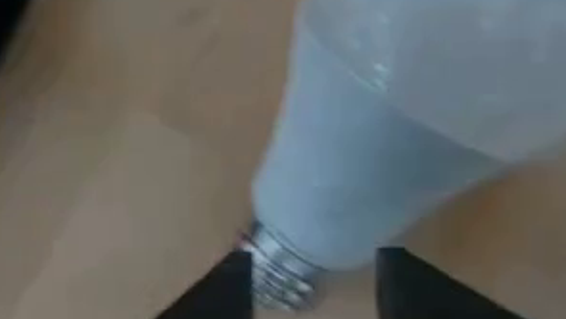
> which one is more distant point (344, 166) or point (60, 227)
Point (60, 227).
> Can you estimate how far point (73, 85) is from point (60, 227) in cm? A rough figure will do.
Approx. 4 centimeters.
> what's the real distance point (94, 277) to point (45, 33)
Measure in cm. A rough figure will do.
Approx. 7 centimeters.
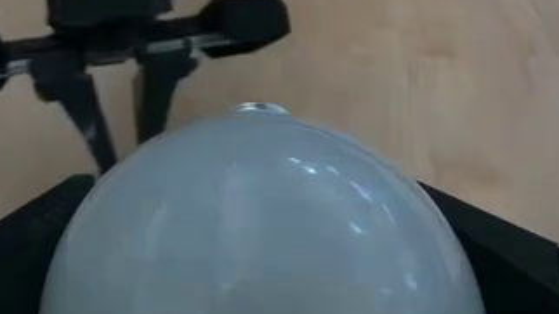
> which one is more distant point (391, 136) or point (177, 222)
Point (391, 136).
> Can you estimate how far point (469, 59) is from point (424, 304) in cm? A rough figure will do.
Approx. 38 centimeters.
> what's the real distance point (490, 262) to point (488, 103)
Measure in cm. A rough figure will do.
Approx. 35 centimeters.
